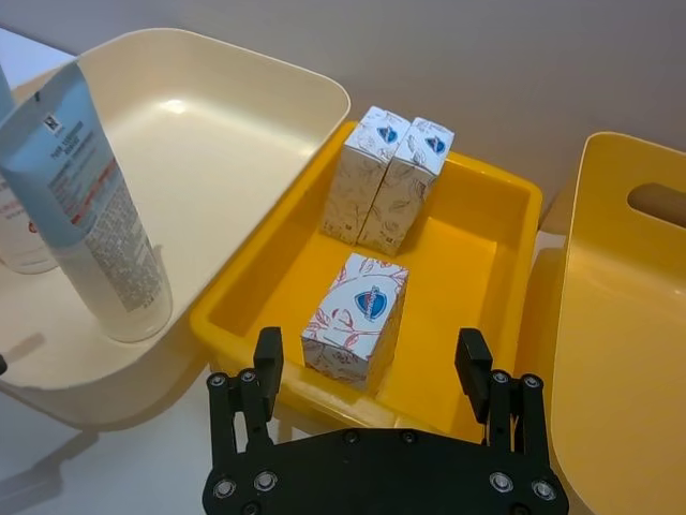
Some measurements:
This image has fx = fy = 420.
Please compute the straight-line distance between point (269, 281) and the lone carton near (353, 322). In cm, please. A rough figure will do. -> 12 cm
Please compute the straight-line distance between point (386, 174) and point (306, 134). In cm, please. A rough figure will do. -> 17 cm
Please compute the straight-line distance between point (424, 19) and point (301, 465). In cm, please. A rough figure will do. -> 34 cm
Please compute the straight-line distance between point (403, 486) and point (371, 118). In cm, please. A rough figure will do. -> 27 cm
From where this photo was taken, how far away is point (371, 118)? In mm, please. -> 322 mm
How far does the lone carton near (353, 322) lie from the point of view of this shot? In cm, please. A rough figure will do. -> 21 cm
